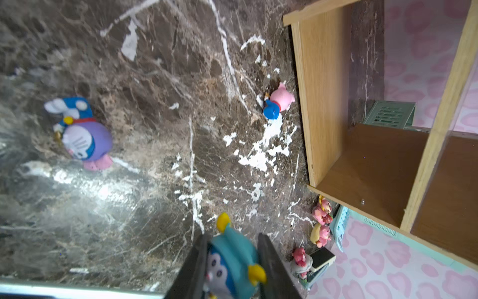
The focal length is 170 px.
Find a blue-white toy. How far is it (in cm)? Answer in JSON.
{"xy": [234, 271], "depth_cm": 7.8}
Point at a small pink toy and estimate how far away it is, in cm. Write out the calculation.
Location: (281, 99)
Edges: (270, 96), (284, 110)
Size in pixels = √((284 - 270)² + (110 - 96)²) = 20 px
True size ≈ 2.7 cm
Depth = focal length × true size / size in pixels = 170 × 2.7 / 20 = 23.0 cm
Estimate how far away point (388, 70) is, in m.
0.524
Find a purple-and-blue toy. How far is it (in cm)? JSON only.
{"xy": [85, 137], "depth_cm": 11.5}
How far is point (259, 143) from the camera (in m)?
0.261
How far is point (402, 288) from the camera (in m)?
0.569
